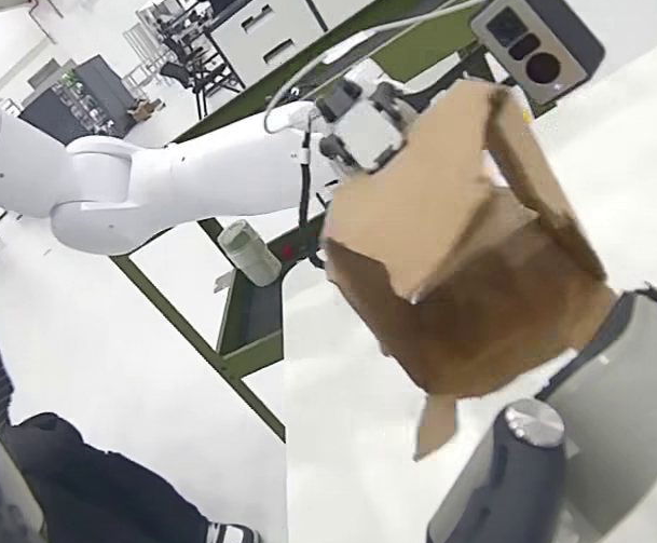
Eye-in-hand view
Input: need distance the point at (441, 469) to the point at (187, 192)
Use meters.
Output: 0.315 m.
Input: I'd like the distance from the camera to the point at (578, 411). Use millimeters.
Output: 85 mm.
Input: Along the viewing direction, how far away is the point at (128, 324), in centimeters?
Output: 228.6 cm.
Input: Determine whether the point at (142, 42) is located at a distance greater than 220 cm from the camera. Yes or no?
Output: Yes.
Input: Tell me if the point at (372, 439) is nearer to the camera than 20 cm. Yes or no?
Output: No.
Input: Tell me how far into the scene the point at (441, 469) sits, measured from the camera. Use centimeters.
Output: 40.2 cm.
